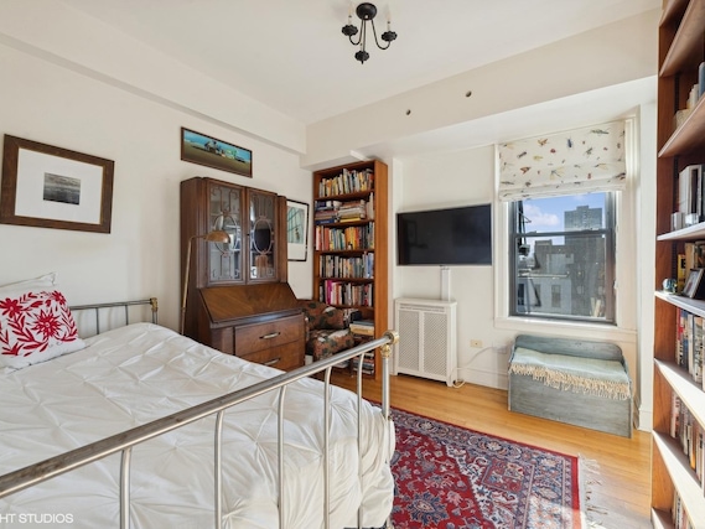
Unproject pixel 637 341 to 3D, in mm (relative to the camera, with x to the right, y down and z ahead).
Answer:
(2229, 599, 2273)

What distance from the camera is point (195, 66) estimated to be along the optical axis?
2520 mm

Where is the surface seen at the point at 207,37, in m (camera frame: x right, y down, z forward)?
(-1.00, -1.58, 2.20)

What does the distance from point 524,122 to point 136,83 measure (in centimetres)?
293

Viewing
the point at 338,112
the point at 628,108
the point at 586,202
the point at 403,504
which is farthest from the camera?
the point at 338,112

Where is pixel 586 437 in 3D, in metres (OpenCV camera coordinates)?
(1.64, 1.21, 2.05)

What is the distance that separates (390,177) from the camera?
3.40 meters

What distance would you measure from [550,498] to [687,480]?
2.30 ft

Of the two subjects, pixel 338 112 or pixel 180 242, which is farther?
pixel 338 112

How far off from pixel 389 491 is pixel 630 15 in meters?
2.97

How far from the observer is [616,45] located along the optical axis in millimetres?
1872

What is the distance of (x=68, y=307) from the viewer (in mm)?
1950

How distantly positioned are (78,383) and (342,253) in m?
2.67

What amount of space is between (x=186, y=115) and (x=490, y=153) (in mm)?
2764

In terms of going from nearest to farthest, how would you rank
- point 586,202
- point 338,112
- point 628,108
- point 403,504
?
1. point 403,504
2. point 628,108
3. point 586,202
4. point 338,112

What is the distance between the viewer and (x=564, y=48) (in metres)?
2.03

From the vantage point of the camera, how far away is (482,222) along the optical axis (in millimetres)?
2930

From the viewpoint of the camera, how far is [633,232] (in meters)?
2.32

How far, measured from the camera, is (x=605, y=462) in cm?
180

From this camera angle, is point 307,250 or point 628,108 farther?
point 307,250

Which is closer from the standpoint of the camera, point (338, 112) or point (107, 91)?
point (107, 91)

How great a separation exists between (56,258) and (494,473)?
2963 mm

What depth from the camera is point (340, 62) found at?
241 cm
